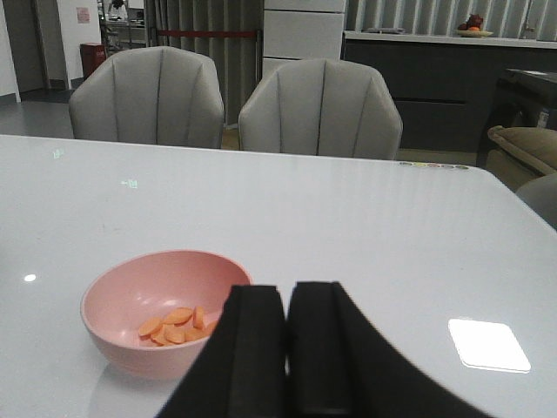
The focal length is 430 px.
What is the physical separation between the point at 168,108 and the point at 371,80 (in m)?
0.65

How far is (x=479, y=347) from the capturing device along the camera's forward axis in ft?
1.29

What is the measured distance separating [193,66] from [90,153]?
0.61 meters

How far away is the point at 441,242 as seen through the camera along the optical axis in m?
0.58

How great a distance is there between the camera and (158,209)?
0.64 m

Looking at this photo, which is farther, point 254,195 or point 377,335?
point 254,195

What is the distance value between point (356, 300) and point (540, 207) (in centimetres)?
44.7

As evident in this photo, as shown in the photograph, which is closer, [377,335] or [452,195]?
[377,335]

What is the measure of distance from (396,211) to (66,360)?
19.23 inches

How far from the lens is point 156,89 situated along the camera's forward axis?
1.40m

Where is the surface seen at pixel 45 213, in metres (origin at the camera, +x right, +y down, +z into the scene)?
(-0.323, 0.021, 0.607)

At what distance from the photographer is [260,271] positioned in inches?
19.38

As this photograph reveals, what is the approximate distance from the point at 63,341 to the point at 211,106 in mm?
1004

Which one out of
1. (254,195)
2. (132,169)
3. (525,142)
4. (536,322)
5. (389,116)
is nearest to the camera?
(536,322)

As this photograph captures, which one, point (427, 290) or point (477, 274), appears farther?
point (477, 274)

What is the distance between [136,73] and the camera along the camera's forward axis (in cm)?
138.1

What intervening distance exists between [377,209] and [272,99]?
0.72m

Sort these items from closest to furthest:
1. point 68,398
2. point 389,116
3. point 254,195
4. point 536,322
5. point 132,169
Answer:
point 68,398
point 536,322
point 254,195
point 132,169
point 389,116

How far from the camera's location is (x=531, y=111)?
1734mm

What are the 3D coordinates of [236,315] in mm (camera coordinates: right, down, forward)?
(-9, 26, 96)

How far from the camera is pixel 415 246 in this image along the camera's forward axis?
1.856ft

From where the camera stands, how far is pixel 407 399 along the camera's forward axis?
6.8 cm

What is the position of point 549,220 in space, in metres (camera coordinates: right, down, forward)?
(0.438, 0.035, 0.692)
